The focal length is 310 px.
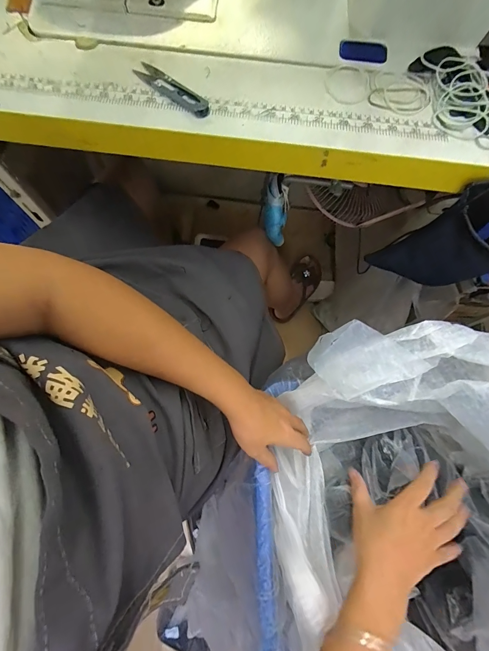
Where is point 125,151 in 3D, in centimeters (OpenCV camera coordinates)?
(-13.2, -19.3, 33.7)

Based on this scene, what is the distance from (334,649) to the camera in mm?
282

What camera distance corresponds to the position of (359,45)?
1.140 ft

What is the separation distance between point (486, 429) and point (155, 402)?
0.353m

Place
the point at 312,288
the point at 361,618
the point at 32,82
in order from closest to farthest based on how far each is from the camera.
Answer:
the point at 361,618 < the point at 32,82 < the point at 312,288

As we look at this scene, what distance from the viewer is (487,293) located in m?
0.820

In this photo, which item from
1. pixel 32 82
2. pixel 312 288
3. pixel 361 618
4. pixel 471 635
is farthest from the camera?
pixel 312 288

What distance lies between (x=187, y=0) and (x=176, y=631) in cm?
110.9

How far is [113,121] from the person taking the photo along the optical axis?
31.8 cm

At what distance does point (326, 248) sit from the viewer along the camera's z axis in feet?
3.894

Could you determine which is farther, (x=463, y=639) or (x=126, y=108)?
(x=463, y=639)

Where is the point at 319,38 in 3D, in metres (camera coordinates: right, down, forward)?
(0.107, -0.412, 0.439)

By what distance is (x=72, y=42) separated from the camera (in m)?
0.344

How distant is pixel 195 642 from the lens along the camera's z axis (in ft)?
2.293

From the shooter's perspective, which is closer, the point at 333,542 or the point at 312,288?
the point at 333,542

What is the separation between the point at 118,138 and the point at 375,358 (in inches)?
14.48

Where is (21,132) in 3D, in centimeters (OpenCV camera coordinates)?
(-24.1, -21.0, 32.7)

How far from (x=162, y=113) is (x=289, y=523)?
47.5 centimetres

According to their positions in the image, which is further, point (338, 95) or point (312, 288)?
point (312, 288)

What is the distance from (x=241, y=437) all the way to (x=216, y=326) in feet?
0.540

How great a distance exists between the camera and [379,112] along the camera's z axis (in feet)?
1.073

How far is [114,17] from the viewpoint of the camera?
1.160ft

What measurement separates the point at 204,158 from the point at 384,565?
1.500 feet
